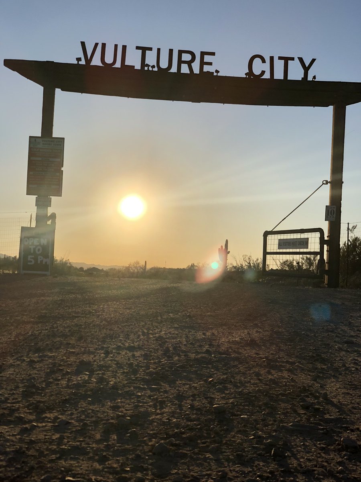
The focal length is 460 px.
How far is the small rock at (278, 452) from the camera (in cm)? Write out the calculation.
Edges: (270, 452), (286, 452)
Real size: about 8.5 cm
Apparent size = 286 - 270 = 16 px
Depth = focal length * real size / apparent size = 460 * 8.5 / 16 = 244.4 cm
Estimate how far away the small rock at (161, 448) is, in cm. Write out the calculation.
Edges: (152, 449), (168, 449)
Real size: about 8.6 cm
Apparent size = 168 - 152 = 16 px
Depth = focal length * real size / apparent size = 460 * 8.6 / 16 = 247.2 cm
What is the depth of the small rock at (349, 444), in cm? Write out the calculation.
Edges: (340, 441), (359, 448)
Real size: about 11.4 cm
Apparent size = sqrt((359 - 340)^2 + (448 - 441)^2) = 20 px
Depth = focal length * real size / apparent size = 460 * 11.4 / 20 = 262.2 cm
